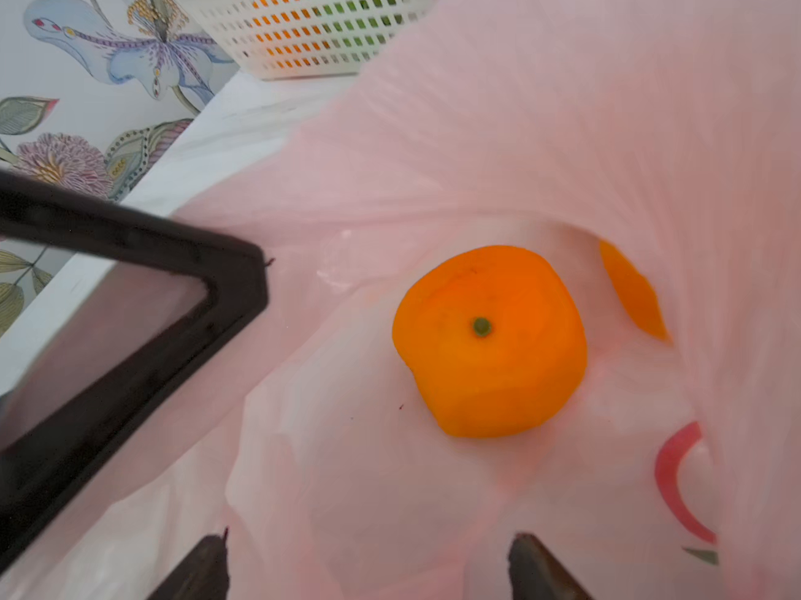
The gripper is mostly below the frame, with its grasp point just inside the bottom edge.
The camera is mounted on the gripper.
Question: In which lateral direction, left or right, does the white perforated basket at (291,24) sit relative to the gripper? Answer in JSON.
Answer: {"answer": "left"}

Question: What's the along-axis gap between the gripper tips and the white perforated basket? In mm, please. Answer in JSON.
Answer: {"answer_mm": 328}

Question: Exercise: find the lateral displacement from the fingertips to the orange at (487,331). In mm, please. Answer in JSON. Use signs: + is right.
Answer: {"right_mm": 45}

